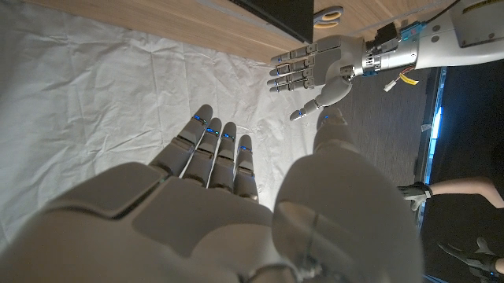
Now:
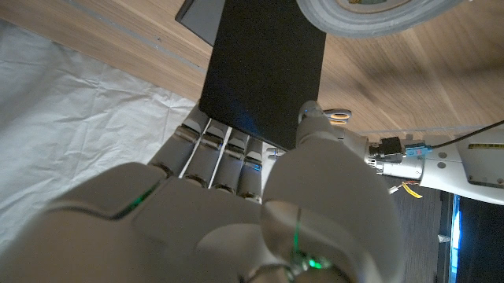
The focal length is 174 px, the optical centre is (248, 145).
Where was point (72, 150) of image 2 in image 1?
[73, 117]
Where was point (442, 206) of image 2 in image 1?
[427, 98]
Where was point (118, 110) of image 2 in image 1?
[100, 66]
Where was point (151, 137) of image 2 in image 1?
[144, 89]
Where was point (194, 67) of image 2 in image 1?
out of view
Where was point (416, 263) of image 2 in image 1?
[401, 154]
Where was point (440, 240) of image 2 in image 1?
[423, 129]
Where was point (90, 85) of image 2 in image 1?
[59, 42]
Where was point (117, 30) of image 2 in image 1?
out of view
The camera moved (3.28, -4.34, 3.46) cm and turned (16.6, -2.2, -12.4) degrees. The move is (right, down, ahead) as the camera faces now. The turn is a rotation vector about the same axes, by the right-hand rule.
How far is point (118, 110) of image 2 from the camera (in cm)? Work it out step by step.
In image 1: (100, 66)
Lens distortion: small, but non-square pixels can throw off triangulation
Depth ~ 54.9 cm
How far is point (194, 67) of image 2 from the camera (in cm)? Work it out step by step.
In image 1: out of view, so can't triangulate
Depth ~ 43.8 cm
